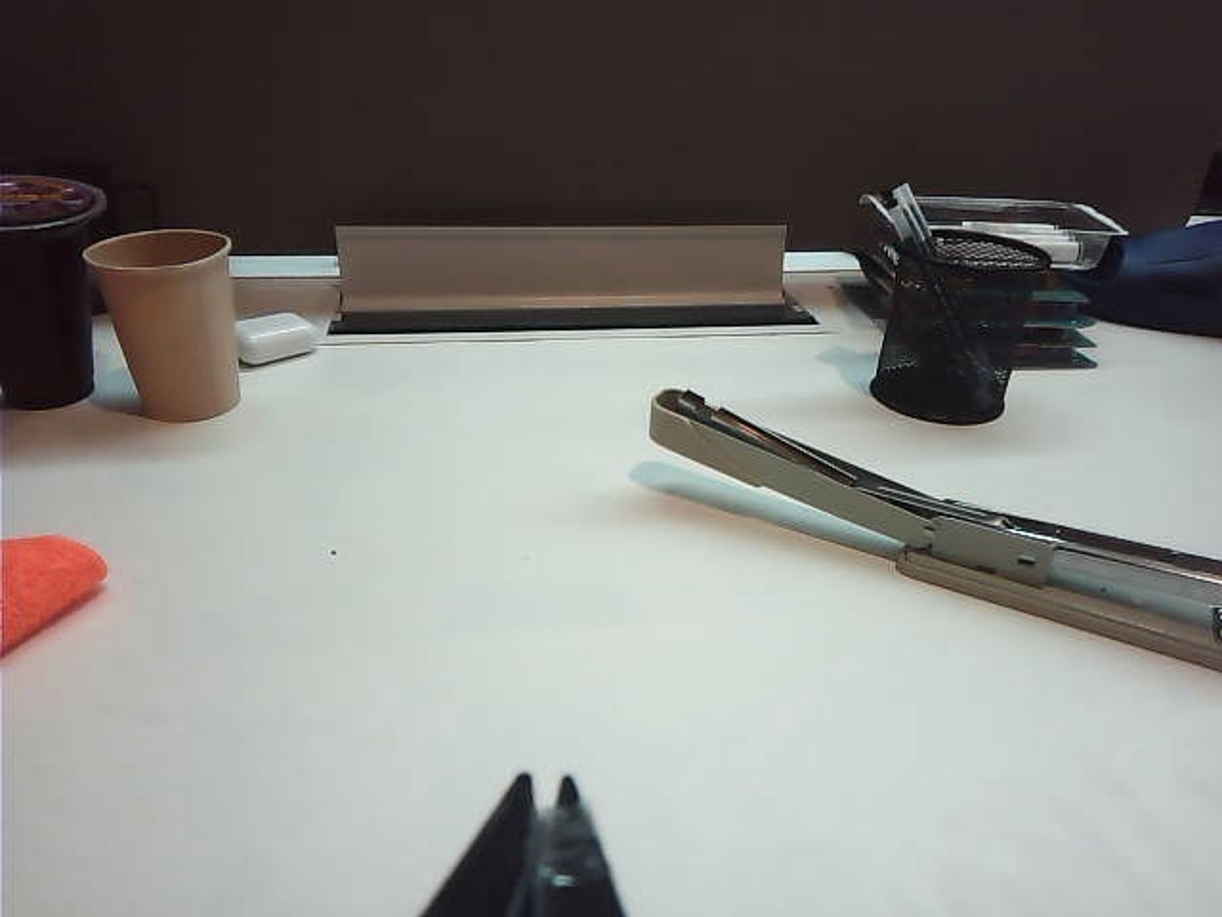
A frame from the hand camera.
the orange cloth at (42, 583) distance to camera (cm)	34
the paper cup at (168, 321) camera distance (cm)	48
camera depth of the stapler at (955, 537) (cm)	38
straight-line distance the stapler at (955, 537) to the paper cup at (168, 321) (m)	0.42
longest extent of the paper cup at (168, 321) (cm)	11
